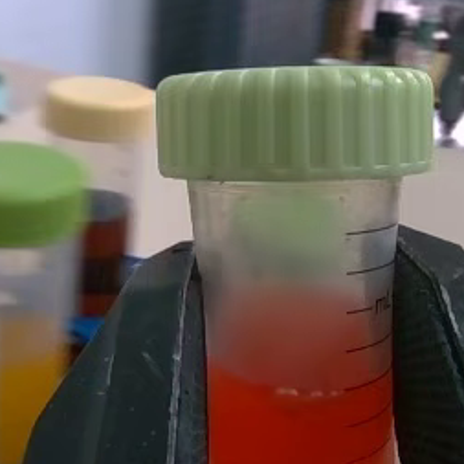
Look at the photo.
**Question:** What's your best estimate of how long the pale green cap seen at (268, 123) is?
**Answer:** 32 millimeters

**Question:** how wide the pale green cap seen at (268, 123) is?
**Answer:** 12 millimeters

